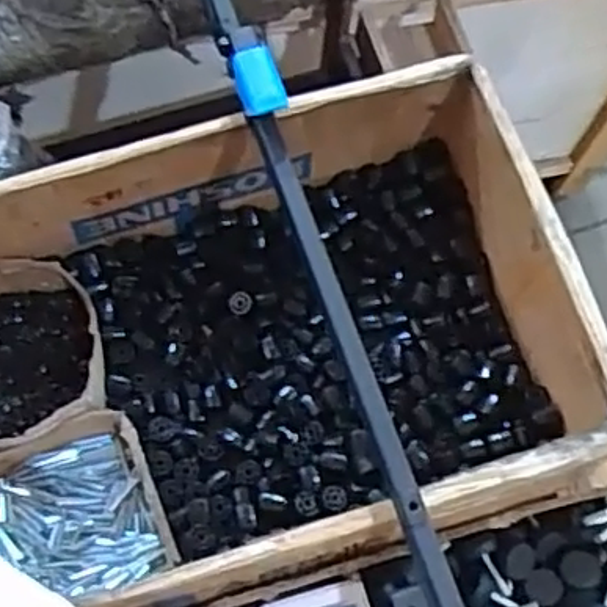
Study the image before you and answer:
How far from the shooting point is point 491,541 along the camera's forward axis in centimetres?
73.7

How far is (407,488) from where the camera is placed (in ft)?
2.03

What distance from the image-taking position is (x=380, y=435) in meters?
0.64

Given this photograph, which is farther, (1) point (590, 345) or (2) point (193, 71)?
(2) point (193, 71)

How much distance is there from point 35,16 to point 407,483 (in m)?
0.51

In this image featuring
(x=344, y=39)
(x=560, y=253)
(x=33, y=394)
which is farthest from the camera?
(x=344, y=39)

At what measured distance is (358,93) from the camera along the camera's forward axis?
0.76m

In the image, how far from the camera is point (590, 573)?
2.375 ft

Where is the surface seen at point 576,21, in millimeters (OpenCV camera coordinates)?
(355, -368, 1219)

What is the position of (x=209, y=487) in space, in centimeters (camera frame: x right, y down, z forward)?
(-8.1, 15.7, 77.0)

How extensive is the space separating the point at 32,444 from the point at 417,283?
0.37 metres

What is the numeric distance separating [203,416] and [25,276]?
0.21 metres

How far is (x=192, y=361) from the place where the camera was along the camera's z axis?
83.7cm

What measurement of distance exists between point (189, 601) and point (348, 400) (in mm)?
243

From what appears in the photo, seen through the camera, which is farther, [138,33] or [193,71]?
[193,71]

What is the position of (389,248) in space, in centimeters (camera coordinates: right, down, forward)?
(8.2, -5.2, 87.4)

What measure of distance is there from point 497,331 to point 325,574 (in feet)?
0.92

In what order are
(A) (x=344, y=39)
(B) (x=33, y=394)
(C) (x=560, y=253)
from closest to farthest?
(C) (x=560, y=253)
(B) (x=33, y=394)
(A) (x=344, y=39)

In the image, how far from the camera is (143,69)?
3.624 feet

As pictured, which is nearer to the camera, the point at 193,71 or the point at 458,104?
the point at 458,104

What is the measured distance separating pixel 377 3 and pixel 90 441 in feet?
2.04

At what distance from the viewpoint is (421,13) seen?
1.12 metres

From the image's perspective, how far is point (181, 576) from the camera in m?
0.62
